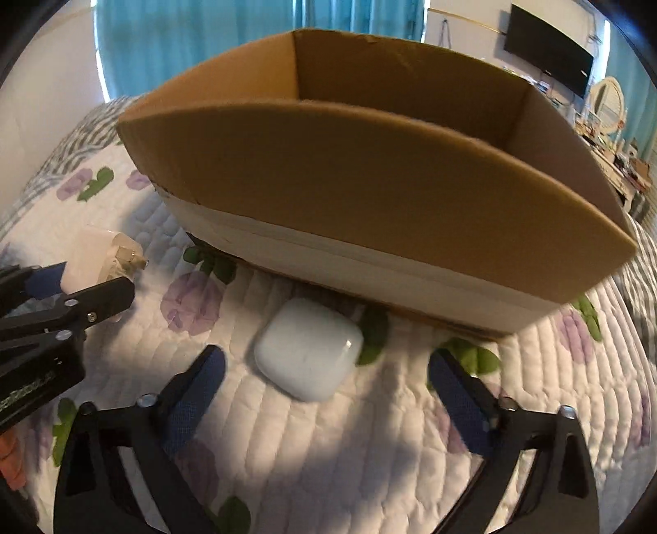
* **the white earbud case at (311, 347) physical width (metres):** 0.047
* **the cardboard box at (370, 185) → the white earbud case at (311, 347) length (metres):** 0.083
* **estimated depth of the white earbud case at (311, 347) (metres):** 0.116
